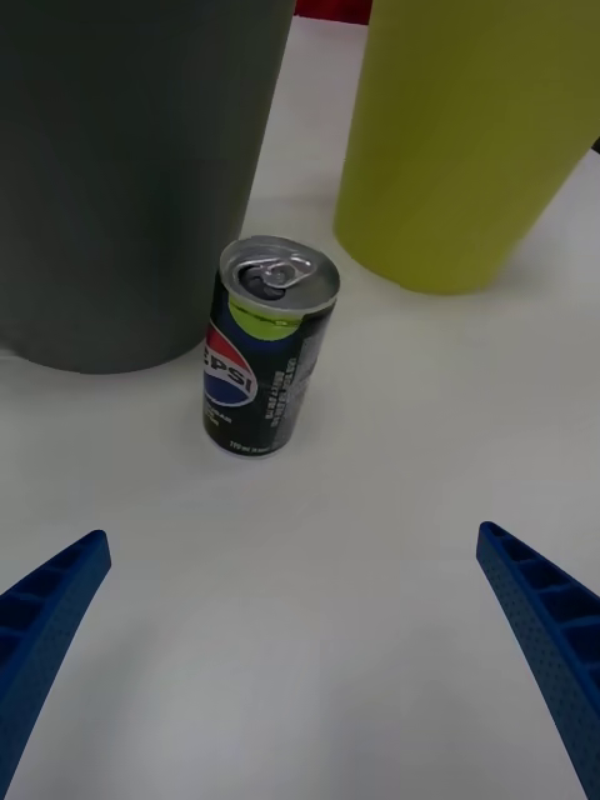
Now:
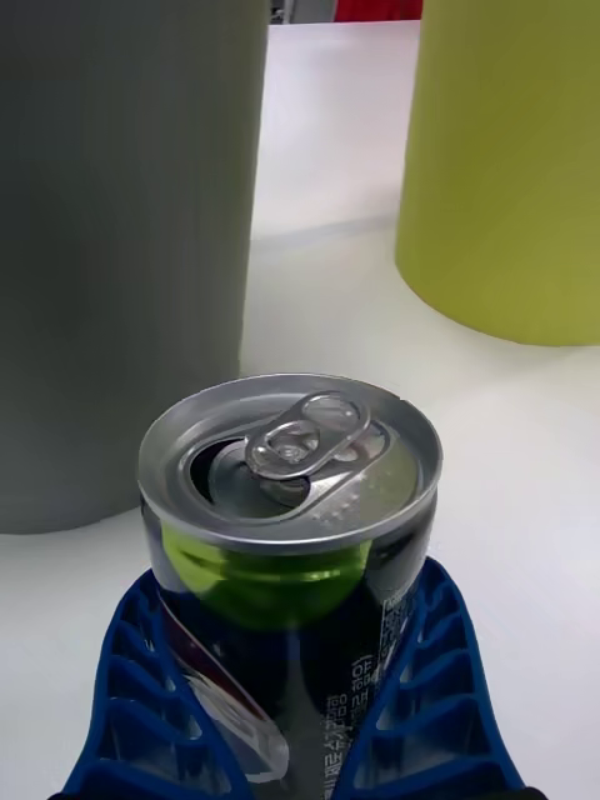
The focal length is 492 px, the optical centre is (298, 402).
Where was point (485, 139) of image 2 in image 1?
[395, 148]
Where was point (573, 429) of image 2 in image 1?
[438, 342]
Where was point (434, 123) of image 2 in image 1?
[364, 132]
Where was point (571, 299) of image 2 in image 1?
[445, 260]
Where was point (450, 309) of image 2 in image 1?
[368, 263]
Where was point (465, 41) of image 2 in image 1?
[386, 85]
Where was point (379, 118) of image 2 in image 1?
[325, 113]
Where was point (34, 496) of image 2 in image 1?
[106, 342]
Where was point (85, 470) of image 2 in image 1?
[142, 327]
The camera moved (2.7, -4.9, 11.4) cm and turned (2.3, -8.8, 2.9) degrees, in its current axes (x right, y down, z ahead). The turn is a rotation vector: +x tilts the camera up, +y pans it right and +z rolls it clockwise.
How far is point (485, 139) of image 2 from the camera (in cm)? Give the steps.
Same point in image 1: (395, 148)
Lens distortion: small
Corrected for the turn = (395, 148) rotated by (-2.3, 8.8, -2.9) degrees = (461, 156)
Shift in x = 461 - 485 = -24 px
Pixels from centre = 461 - 298 = 163 px
Depth = (focal length * move right - pixels from centre * move ahead) / shift = (492 * 2.7 - 163 * 11.4) / (-24) = (1328.4 - 1858.2) / (-24) = -529.8 / (-24) = 22.1 cm
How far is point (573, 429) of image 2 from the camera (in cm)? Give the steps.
Same point in image 1: (438, 342)
Lens distortion: small
Corrected for the turn = (438, 342) rotated by (-2.3, 8.8, -2.9) degrees = (520, 350)
Shift in y = 350 - 429 = -79 px
Pixels from centre = 350 - 402 = -52 px
Depth = (focal length * move down - pixels from centre * move ahead) / shift = (492 * (-4.9) - (-52) * 11.4) / (-79) = (-2410.8 - (-592.8)) / (-79) = -1818 / (-79) = 23.0 cm
